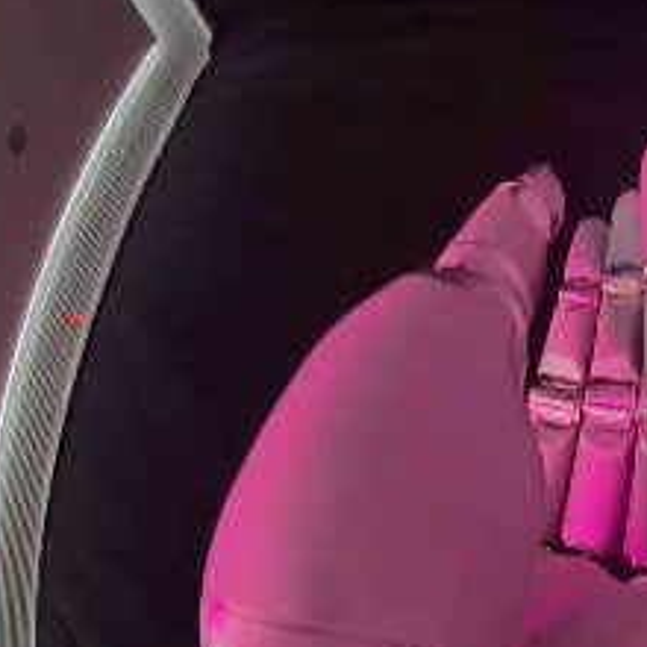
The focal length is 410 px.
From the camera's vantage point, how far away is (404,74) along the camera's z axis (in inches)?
39.87

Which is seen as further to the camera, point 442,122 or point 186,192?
point 186,192

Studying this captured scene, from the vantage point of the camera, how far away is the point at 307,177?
107.0 cm

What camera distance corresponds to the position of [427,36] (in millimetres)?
1021

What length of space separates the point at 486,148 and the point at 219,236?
78.5 centimetres

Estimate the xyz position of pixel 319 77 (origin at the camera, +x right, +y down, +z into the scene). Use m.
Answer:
(-0.048, -0.619, 1.210)

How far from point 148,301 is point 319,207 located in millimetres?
671

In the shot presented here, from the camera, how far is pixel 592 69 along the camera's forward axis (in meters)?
0.707

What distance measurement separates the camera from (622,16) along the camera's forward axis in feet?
2.298

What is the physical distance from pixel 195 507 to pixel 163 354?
38.8 cm

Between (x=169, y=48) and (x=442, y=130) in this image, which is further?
(x=169, y=48)

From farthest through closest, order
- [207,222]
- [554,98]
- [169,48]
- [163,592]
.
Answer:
1. [169,48]
2. [207,222]
3. [163,592]
4. [554,98]

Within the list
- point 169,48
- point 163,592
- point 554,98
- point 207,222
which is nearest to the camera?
point 554,98

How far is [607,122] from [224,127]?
1.238 meters

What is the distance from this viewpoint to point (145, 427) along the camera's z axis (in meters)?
1.143

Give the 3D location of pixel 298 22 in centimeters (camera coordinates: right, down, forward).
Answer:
(-16.0, -92.1, 142.5)

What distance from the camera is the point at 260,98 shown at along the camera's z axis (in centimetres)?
135.0

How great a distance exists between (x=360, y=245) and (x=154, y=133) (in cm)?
119.9

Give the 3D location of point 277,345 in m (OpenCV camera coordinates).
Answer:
(-0.107, 0.040, 0.945)

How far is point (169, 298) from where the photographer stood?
1.251m

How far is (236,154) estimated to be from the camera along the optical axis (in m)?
1.302

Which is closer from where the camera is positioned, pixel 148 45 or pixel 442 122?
pixel 442 122

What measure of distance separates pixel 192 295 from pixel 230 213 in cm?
22.0
